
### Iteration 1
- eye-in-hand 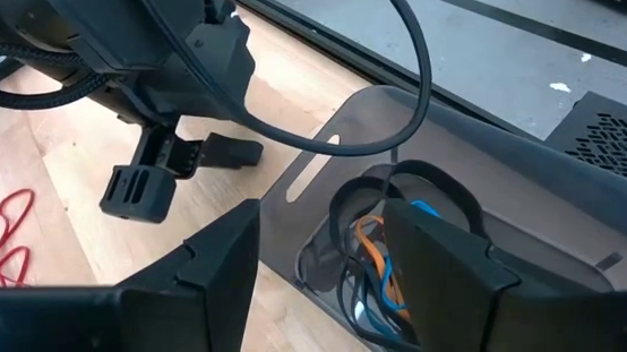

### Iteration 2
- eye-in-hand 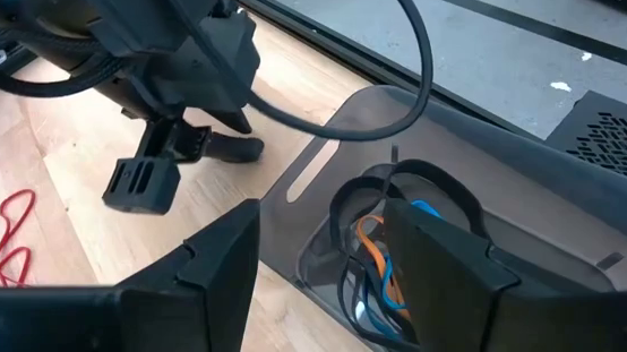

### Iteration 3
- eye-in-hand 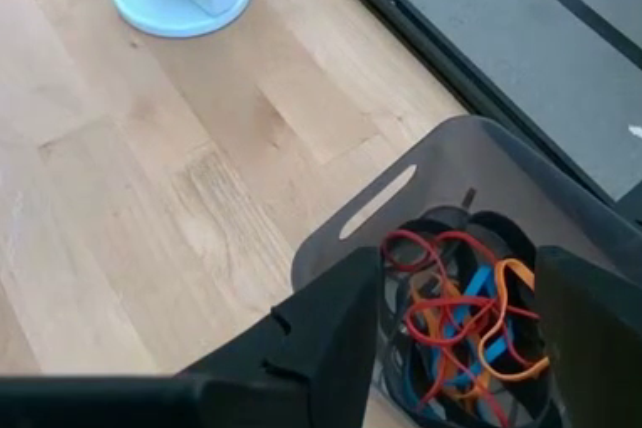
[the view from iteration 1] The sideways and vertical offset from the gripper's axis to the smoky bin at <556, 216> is 0.162m to the right and 0.065m down.

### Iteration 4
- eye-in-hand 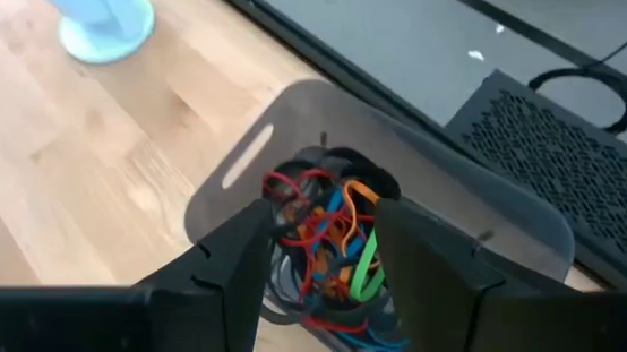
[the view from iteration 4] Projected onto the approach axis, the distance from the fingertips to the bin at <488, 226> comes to 0.137m.
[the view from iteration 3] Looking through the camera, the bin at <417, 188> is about 0.306m away.
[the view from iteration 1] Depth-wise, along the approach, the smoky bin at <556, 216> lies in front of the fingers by 0.107m.
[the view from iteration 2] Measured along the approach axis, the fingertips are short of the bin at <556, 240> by 0.101m.
